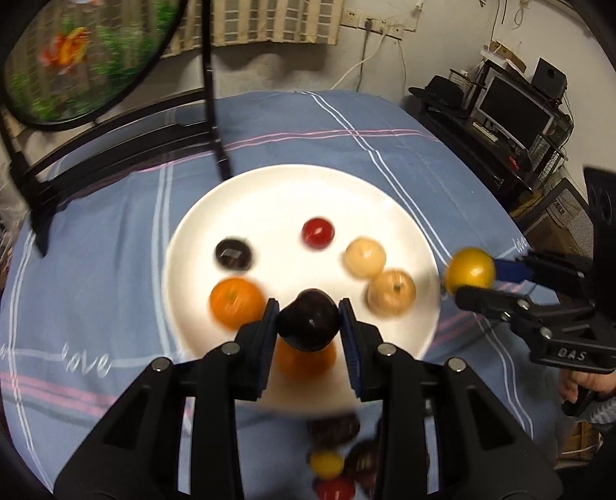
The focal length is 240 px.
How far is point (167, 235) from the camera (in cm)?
23.4
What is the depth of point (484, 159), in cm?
73.4
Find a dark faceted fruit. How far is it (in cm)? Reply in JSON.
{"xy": [234, 254], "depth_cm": 19.8}
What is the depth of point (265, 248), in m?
0.236
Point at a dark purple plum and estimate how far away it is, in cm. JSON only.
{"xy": [309, 325], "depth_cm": 10.5}
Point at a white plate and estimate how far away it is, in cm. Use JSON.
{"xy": [270, 192], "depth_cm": 26.3}
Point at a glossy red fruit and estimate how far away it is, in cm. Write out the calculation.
Pixel: (318, 233)
Opposite edges: (310, 247), (325, 218)
Size in the image = sqrt((325 - 310)**2 + (247 - 218)**2) = 33 px
Actual size ~ 3.1 cm
Distance = focal length * actual size / size in the image = 240 * 3.1 / 33 = 22.5 cm
